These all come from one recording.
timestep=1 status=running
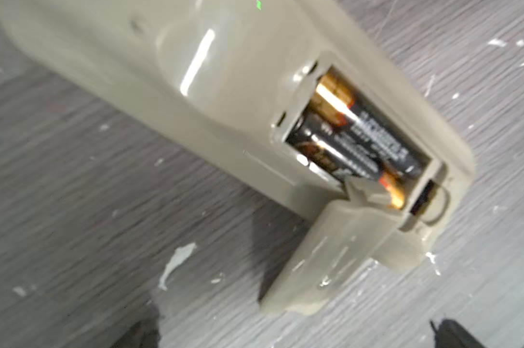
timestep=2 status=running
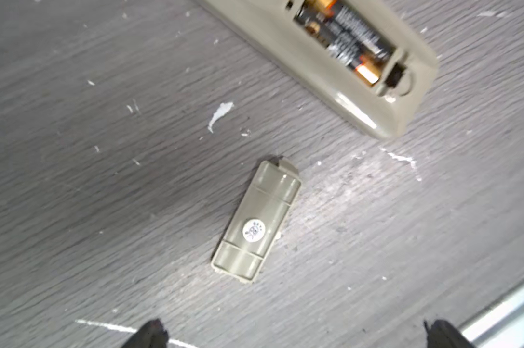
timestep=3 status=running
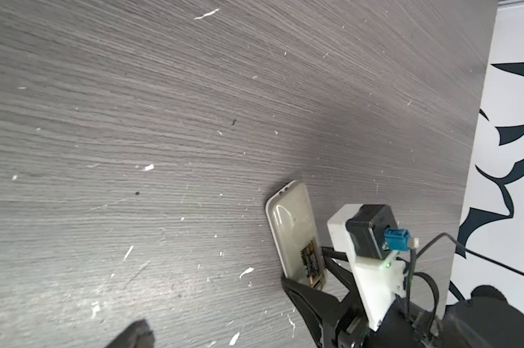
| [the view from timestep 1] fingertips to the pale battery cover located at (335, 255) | 1.1 inches |
